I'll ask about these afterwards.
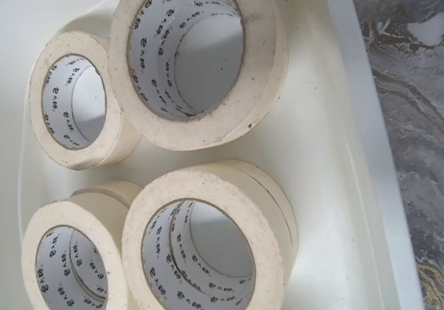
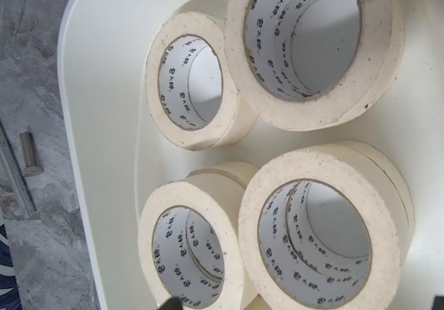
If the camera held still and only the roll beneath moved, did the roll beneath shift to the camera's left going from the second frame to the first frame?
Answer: yes
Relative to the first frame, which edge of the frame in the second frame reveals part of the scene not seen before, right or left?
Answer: left
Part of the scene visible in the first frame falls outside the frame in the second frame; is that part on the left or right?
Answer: right
